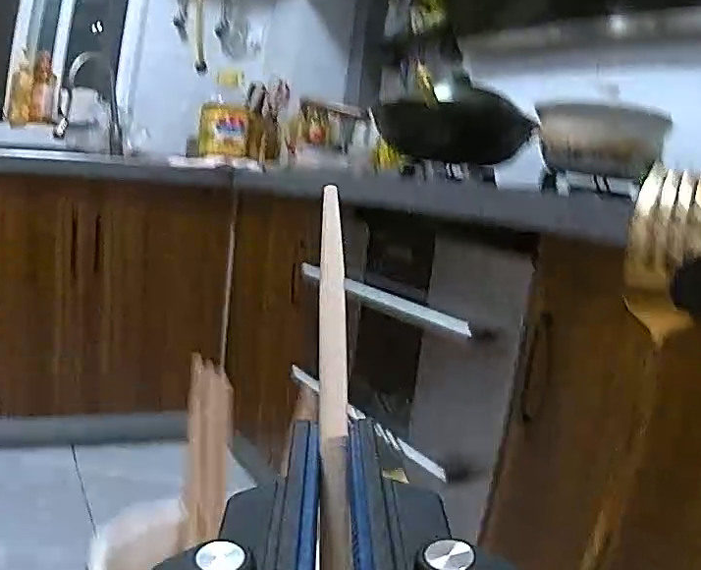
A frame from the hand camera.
distance from camera to the point at <182, 313>?
161.1 cm.
camera to the point at <484, 520> distance pls
78.8 cm.
Which sits closer to the camera, the point at <372, 40> or the point at <168, 410>, in this frame?
The point at <168, 410>.
From this vantage point, how far off is the point at <558, 561>?
66.9 cm.
Need depth of the point at <458, 523> from the camera.
83.3 cm.
I'd like the distance from the camera to the point at <501, 373>.
77.9 cm.
I need the actual distance from the point at <372, 40> to the point at <458, 523>, not the on-screen one.
163.3 cm.
